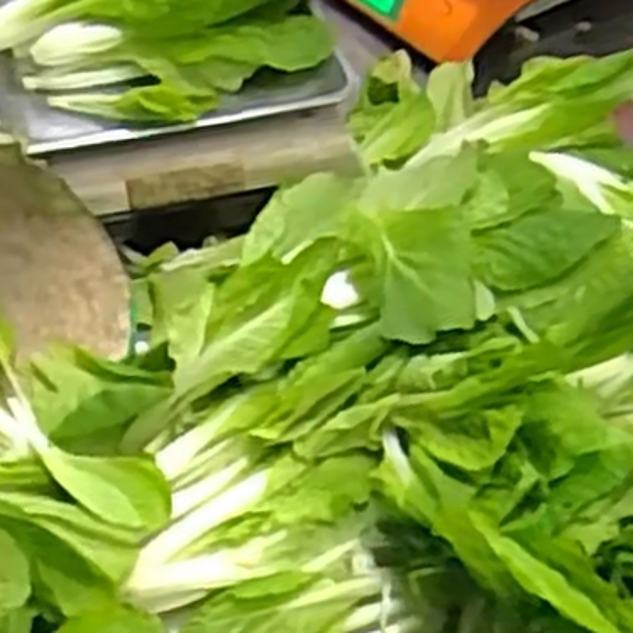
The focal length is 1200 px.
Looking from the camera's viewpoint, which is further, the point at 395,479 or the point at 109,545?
the point at 109,545

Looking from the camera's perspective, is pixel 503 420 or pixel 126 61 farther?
pixel 126 61

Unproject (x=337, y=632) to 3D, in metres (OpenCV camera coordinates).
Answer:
(0.010, 0.150, 0.574)

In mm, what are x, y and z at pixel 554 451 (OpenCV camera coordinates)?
(104, 59, 533)

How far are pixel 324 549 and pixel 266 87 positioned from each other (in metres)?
0.324

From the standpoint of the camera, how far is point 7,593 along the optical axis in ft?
1.946

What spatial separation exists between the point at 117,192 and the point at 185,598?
0.921ft

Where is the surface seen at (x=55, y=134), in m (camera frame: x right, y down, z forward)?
(-0.169, -0.117, 0.761)

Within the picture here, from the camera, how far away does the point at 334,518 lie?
638 millimetres

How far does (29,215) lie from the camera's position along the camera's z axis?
2.516 ft

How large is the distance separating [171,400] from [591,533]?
0.261 m

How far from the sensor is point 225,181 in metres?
0.803

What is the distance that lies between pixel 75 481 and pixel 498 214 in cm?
28.8

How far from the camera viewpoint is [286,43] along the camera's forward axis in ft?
2.644

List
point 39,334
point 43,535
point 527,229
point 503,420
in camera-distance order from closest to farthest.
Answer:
1. point 503,420
2. point 43,535
3. point 527,229
4. point 39,334

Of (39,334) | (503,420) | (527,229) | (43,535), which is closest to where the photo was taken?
(503,420)

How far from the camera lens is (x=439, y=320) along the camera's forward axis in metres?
0.641

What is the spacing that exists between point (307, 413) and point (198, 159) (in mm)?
234

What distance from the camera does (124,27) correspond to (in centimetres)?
78.7

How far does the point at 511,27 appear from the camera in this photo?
1.043 metres

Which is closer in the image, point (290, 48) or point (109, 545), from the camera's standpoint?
point (109, 545)

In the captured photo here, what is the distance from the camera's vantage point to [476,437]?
0.538 meters

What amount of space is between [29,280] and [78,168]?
81 millimetres
